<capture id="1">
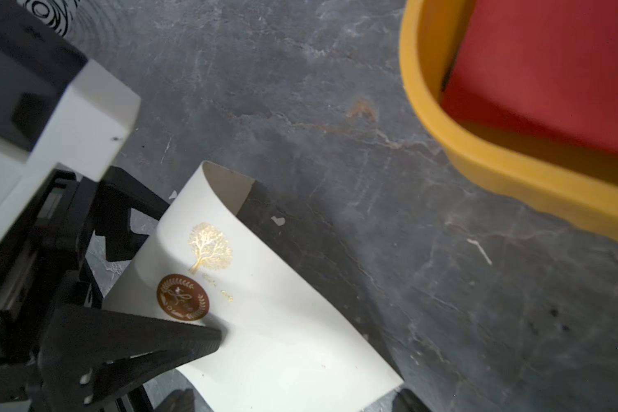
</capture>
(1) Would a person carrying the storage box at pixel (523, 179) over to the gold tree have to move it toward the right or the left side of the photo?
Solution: Left
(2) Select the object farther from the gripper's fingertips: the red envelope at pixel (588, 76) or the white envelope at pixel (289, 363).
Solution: The red envelope
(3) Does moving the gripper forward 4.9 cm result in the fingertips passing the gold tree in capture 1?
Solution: No
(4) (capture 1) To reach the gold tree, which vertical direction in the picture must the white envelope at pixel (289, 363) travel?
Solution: Up
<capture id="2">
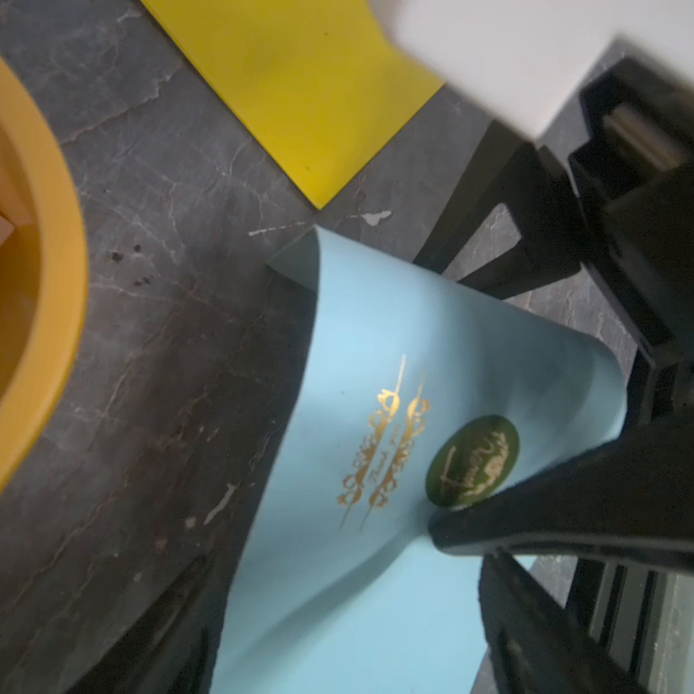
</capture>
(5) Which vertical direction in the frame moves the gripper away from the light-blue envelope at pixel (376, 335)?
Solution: Down
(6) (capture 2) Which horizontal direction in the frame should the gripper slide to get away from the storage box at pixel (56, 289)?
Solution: Right
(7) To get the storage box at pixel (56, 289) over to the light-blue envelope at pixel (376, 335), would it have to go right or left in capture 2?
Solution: Right
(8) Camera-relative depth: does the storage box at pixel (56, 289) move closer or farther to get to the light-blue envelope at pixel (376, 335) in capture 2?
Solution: Farther
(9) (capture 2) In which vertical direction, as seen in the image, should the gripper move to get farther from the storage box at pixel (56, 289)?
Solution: Down
